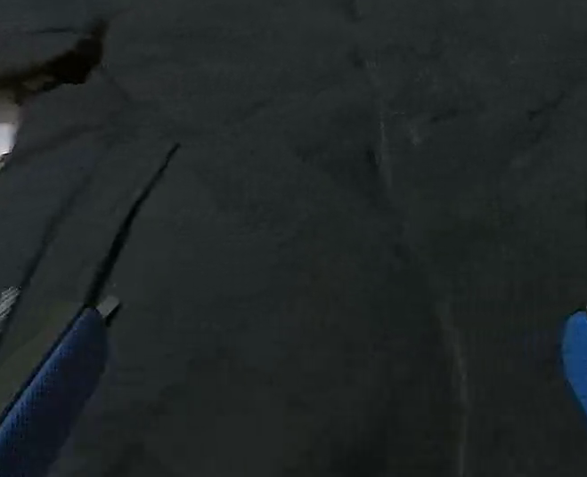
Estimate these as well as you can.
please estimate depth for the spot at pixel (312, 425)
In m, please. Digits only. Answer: 0.184
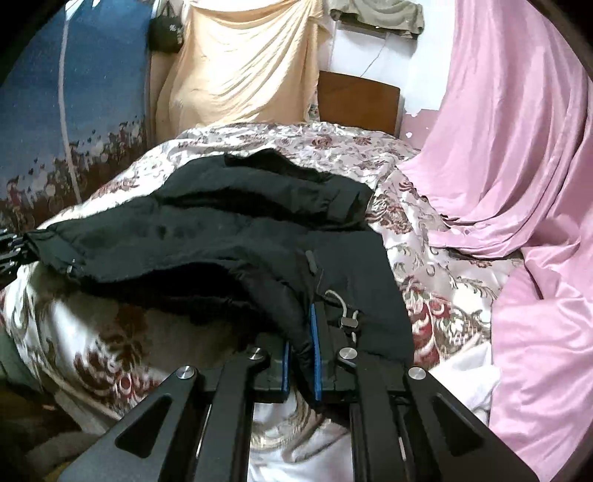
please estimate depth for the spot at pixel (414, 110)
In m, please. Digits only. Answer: 1.395
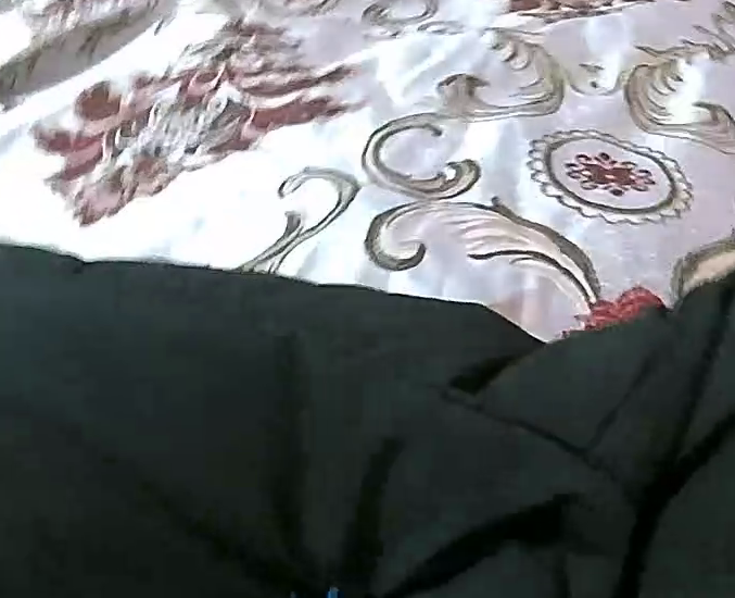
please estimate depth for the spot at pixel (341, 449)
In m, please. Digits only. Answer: 0.115
